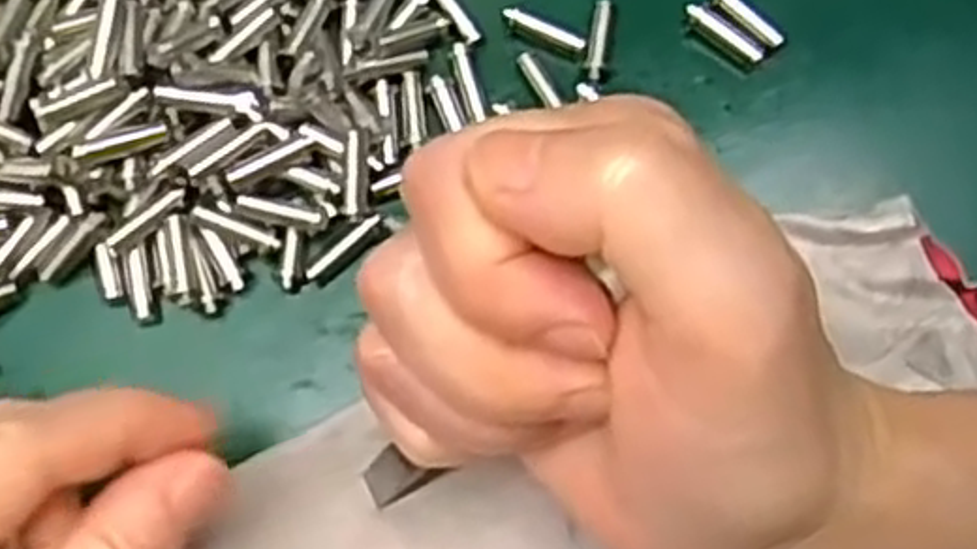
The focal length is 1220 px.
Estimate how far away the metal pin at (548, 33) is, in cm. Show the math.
Endpoints: (501, 16), (584, 51)
Actual size ≈ 2.1 cm
Size in pixels = √((584 - 501)² + (51 - 16)²) = 90 px
Distance from the camera = focal length × actual size / size in pixels = 1220 × 2.1 / 90 = 28.5 cm
